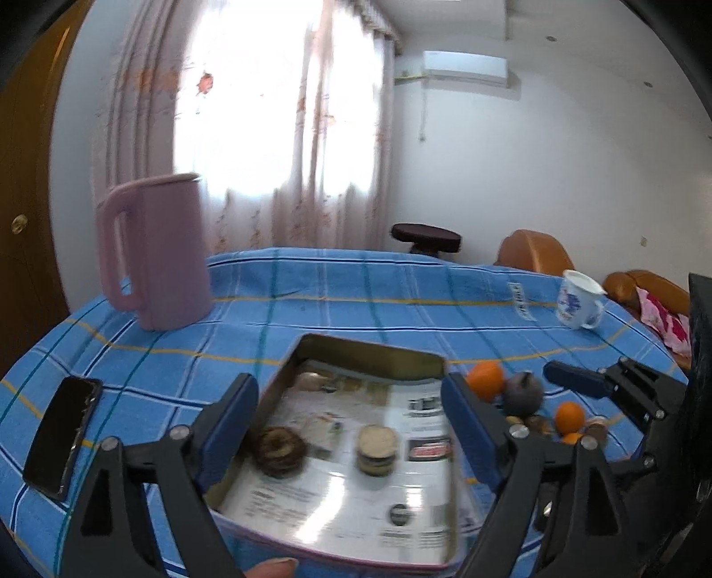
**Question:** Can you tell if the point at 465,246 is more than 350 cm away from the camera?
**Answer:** no

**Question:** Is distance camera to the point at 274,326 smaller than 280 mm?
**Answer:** no

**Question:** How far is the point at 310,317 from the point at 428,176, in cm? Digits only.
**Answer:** 243

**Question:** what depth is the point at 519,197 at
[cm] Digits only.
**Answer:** 200

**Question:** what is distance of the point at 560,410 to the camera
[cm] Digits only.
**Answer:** 21

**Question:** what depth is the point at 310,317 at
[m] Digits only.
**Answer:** 0.39

